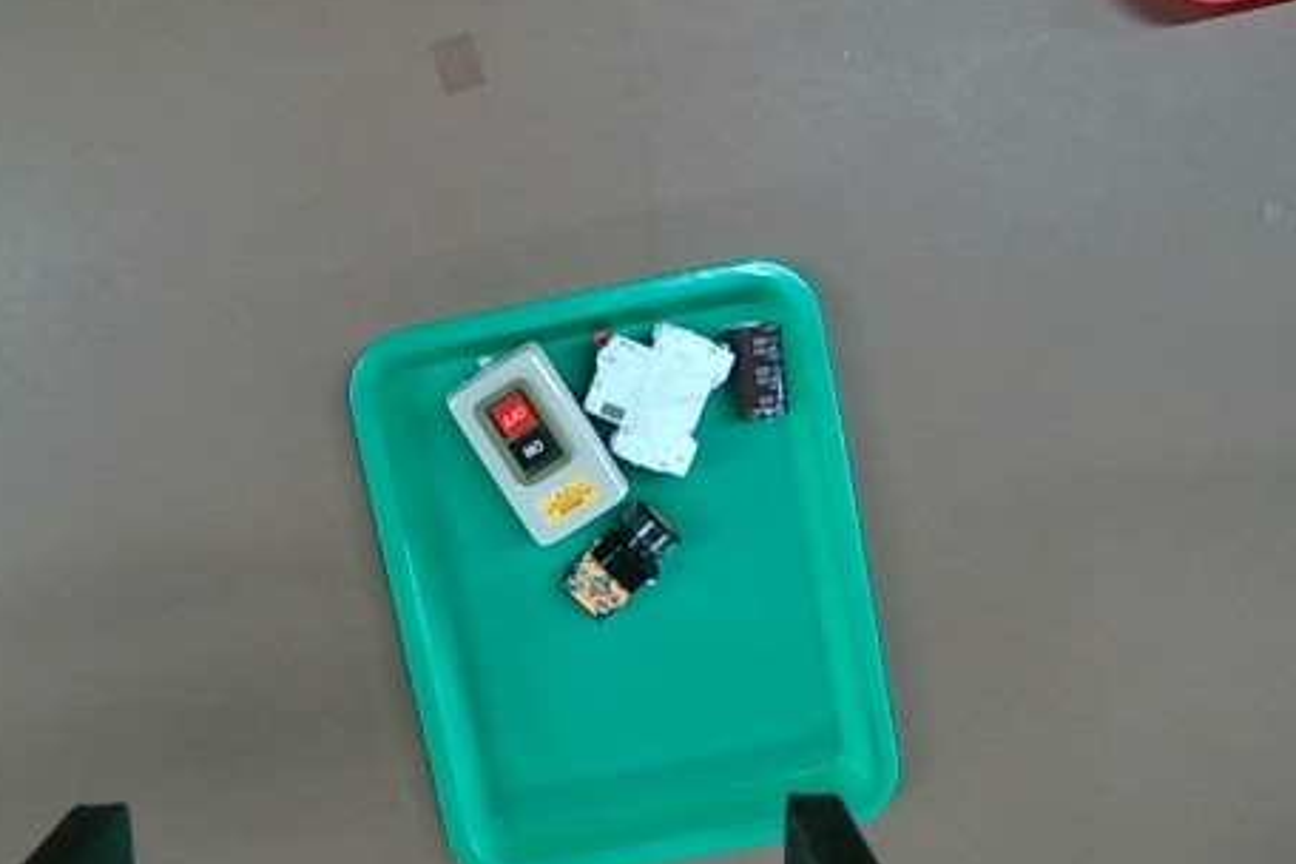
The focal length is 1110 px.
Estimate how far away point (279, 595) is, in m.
0.647
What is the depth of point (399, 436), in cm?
62.1
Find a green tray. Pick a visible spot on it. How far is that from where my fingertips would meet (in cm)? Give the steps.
Where the fingertips would meet: at (465, 820), depth ≈ 16.4 cm
Green tray: at (649, 734), depth ≈ 65.4 cm
Ahead = object depth − fingertip depth = 65.4 − 16.4 = 49.0 cm
Right of the fingertips ≈ 7.8 cm
Down from the fingertips ≈ 13.4 cm
Total distance = √(ahead² + right² + down²) = √(49.0² + 7.8² + 13.4²) = 51.4 cm
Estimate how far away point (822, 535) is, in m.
0.632
